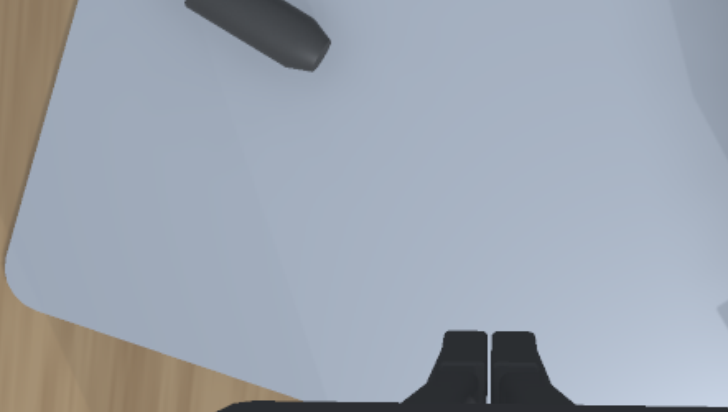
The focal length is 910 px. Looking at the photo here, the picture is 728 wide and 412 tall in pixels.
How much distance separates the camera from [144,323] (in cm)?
29.0

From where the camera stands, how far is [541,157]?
0.871ft

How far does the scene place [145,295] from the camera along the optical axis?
0.288 meters

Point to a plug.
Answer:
[241,7]

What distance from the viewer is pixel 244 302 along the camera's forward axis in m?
0.285

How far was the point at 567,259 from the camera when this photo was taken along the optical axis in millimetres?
269

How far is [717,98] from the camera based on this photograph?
0.256 meters
